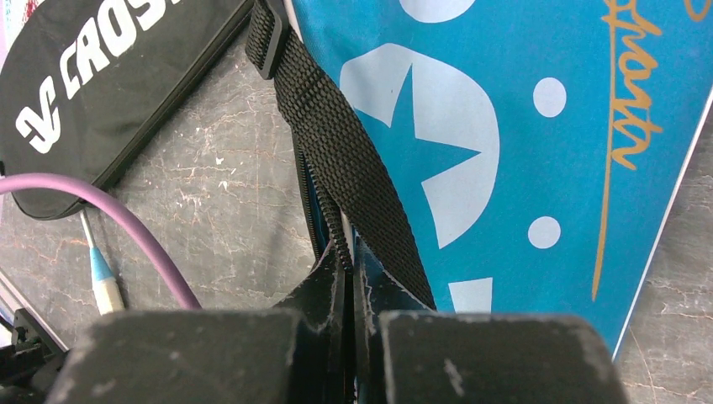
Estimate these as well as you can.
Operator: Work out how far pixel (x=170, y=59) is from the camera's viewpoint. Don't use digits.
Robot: Three hundred forty-one millimetres.
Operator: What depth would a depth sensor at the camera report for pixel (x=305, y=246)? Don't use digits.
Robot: Three hundred ten millimetres.
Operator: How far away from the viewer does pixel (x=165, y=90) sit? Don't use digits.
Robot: Three hundred fifty-three millimetres.
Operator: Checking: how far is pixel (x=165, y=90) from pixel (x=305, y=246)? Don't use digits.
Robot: Two hundred ten millimetres.
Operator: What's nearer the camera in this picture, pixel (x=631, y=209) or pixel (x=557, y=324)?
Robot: Pixel (x=557, y=324).
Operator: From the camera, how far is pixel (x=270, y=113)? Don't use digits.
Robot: Three hundred twenty-four millimetres.
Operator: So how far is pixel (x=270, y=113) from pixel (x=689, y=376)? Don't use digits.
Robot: Three hundred thirty-two millimetres.
